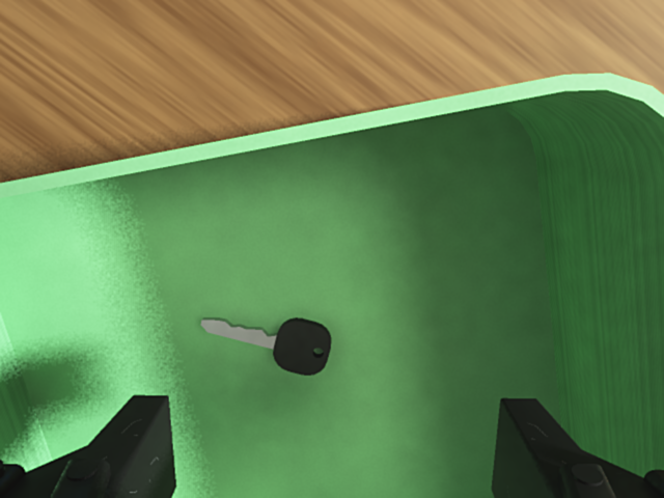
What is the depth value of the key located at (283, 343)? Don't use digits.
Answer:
One hundred ninety-one millimetres
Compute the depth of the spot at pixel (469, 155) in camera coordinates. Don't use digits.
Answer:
One hundred seventy-six millimetres
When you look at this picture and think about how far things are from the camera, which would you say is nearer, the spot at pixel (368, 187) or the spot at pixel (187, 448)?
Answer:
The spot at pixel (368, 187)
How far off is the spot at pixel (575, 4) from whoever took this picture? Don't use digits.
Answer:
One hundred sixty-six millimetres
